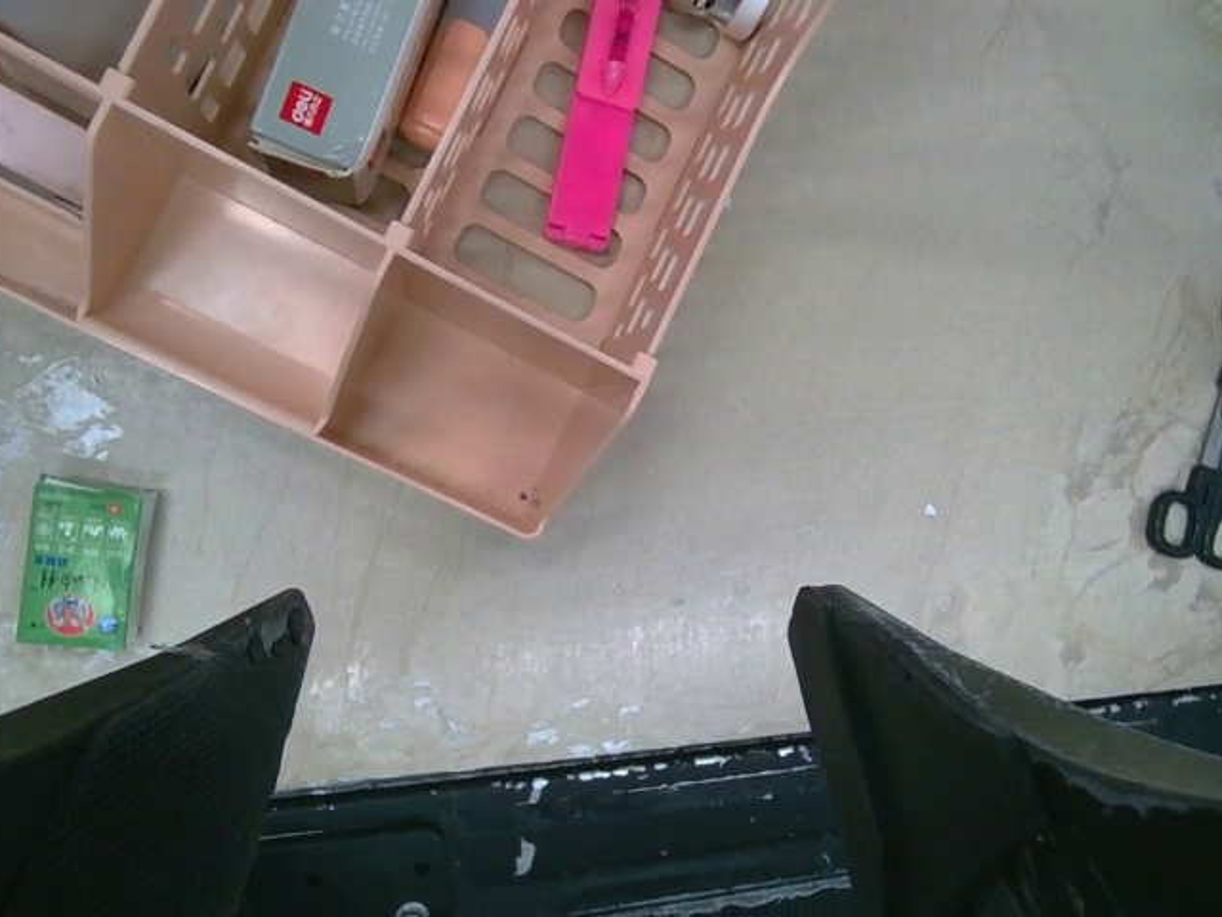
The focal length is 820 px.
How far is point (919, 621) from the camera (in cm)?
37.3
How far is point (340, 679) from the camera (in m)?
0.318
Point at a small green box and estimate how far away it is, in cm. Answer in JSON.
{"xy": [88, 516], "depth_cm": 27.8}
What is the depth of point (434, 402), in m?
0.316
